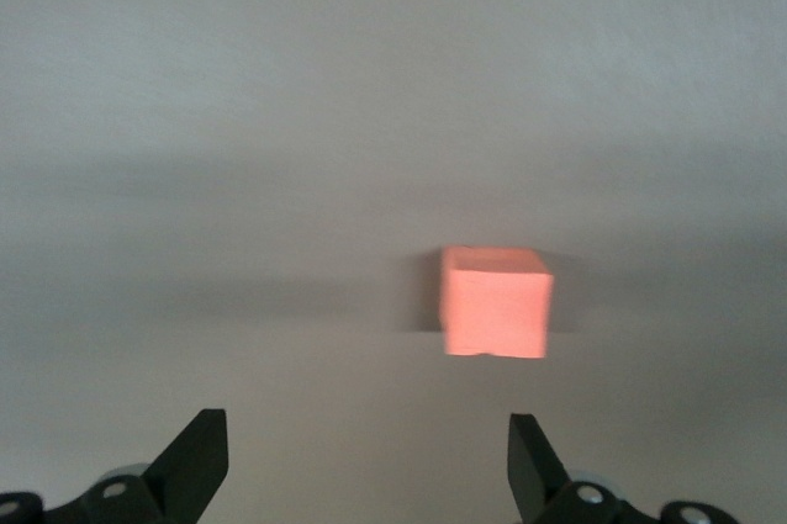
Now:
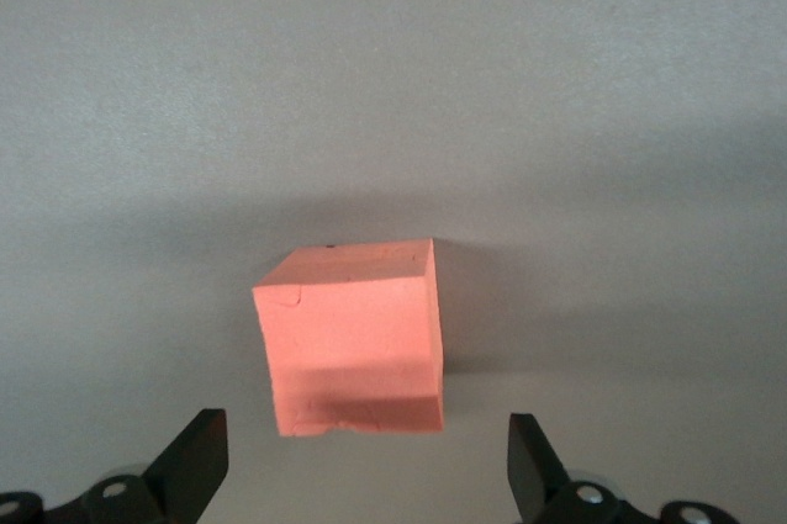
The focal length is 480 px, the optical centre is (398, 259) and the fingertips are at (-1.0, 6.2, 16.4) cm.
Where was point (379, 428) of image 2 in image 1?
[507, 357]
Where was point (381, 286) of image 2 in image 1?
[522, 277]
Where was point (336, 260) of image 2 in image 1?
[482, 257]
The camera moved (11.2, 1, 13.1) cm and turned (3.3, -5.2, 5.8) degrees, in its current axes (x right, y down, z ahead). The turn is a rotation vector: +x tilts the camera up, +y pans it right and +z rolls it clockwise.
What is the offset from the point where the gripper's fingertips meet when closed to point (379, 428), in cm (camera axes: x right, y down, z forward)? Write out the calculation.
Same point in image 1: (507, 357)
Lens distortion: small
Without the rotation = (507, 357) rotated by (-3.3, 5.2, -5.8) degrees = (567, 375)
Parallax in x = 567 - 379 = 188 px
Pixels from centre = 567 - 398 = 169 px
Depth = (focal length * move right - pixels from centre * move ahead) / parallax = (480 * 11.2 - 169 * 13.1) / 188 = (5376 - 2213.9) / 188 = 3162.1 / 188 = 16.8 cm
Right of the camera = (x - centre x) * depth / focal length = (379 - 398) * 16.8 / 480 = -0.7 cm
Down from the camera = (y - centre y) * depth / focal length = (428 - 259) * 16.8 / 480 = 5.9 cm
Offset = (right, down, depth) - fingertips = (-0.7, 5.9, 16.8) - (-1.0, 6.2, 16.4) = (0.3, -0.3, 0.4) cm
Between the fingers? yes
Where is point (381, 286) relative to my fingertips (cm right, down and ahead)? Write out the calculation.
Same point in image 1: (522, 277)
Lens distortion: small
Without the rotation = (522, 277) rotated by (-3.3, 5.2, -5.8) degrees = (573, 290)
Parallax in x = 573 - 381 = 192 px
Pixels from centre = 573 - 398 = 175 px
Depth = (focal length * move right - pixels from centre * move ahead) / parallax = (480 * 11.2 - 175 * 13.1) / 192 = (5376 - 2292.5) / 192 = 3083.5 / 192 = 16.1 cm
Right of the camera = (x - centre x) * depth / focal length = (381 - 398) * 16.1 / 480 = -0.6 cm
Down from the camera = (y - centre y) * depth / focal length = (286 - 259) * 16.1 / 480 = 0.9 cm
Offset = (right, down, depth) - fingertips = (-0.6, 0.9, 16.1) - (-1.0, 6.2, 16.4) = (0.4, -5.3, -0.3) cm
Between the fingers? no
